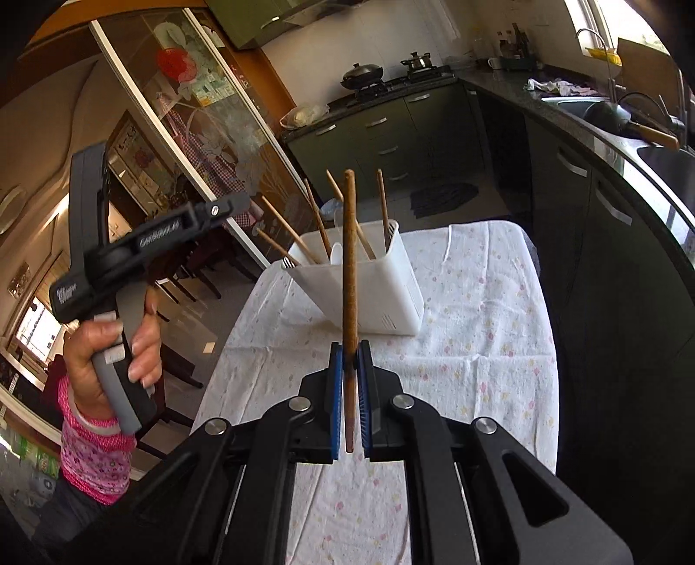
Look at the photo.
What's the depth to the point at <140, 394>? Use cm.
~15.3 cm.
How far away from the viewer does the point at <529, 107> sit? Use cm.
~53.0 cm.
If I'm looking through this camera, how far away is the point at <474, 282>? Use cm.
~37.4 cm.
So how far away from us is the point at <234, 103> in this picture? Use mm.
~1284 mm.
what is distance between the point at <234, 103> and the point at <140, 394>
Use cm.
~175.9 cm.
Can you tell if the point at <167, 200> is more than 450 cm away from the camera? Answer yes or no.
No.
